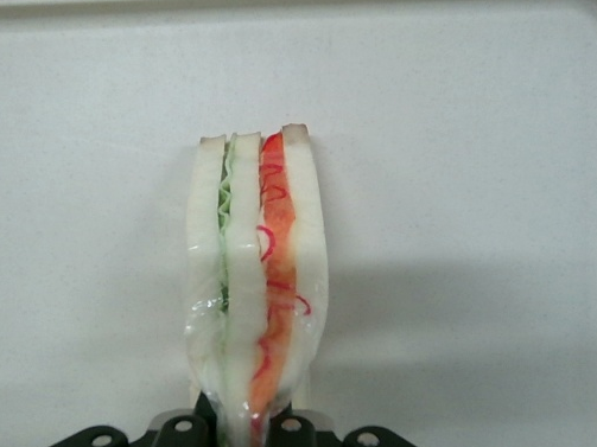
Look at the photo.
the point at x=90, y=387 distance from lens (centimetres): 21
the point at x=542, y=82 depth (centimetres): 22
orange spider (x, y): not in view
